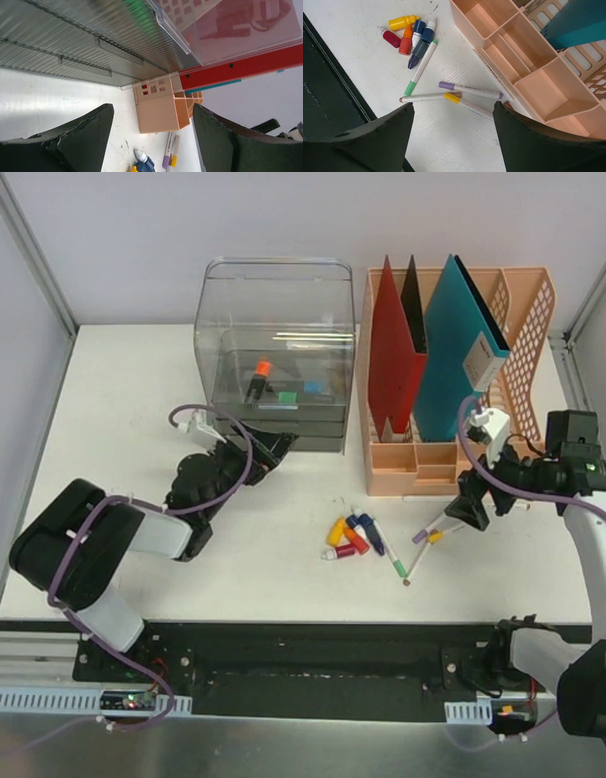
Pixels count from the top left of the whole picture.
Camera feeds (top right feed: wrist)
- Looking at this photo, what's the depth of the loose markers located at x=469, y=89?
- 29 centimetres
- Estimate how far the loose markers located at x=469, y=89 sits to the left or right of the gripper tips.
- 3 centimetres right
